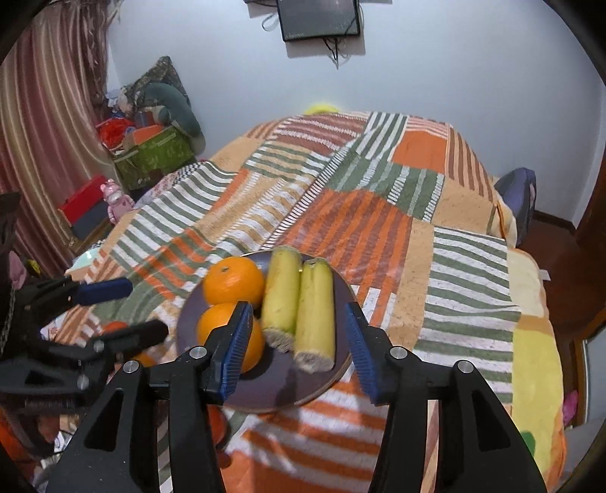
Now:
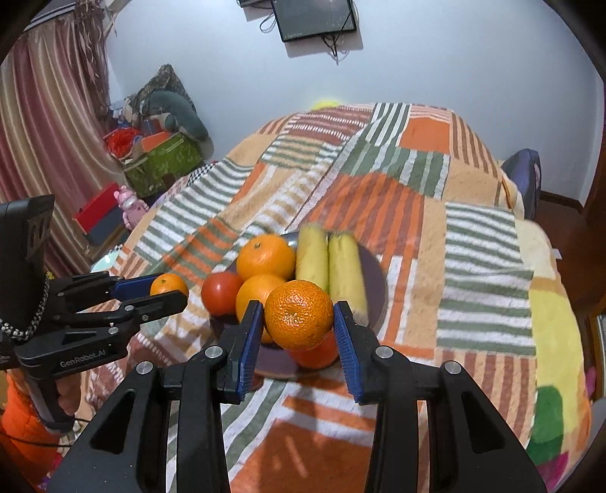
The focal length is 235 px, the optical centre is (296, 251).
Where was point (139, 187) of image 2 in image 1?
[129, 179]
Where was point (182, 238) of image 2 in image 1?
[158, 245]
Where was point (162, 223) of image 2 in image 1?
[139, 228]
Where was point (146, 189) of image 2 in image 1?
[135, 182]
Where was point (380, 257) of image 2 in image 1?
[356, 288]
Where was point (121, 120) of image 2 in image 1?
[115, 109]
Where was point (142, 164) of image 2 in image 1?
[132, 156]
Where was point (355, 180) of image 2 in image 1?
[340, 197]
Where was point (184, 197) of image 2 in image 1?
[162, 202]
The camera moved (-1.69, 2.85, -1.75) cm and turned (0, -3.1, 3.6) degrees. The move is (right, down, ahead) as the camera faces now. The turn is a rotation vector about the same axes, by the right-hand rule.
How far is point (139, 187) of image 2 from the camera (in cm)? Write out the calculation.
Same point in image 1: (129, 179)
Lens distortion: too large to triangulate
Depth ≈ 136.2 cm
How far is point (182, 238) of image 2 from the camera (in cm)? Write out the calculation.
Same point in image 1: (158, 245)
Lens distortion: too large to triangulate
Depth ≈ 39.2 cm
